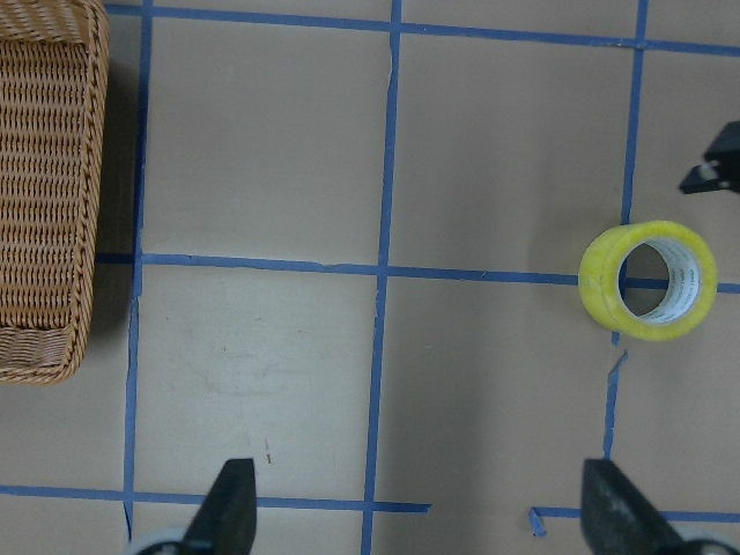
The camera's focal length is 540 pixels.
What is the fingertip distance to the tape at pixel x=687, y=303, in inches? 17.6
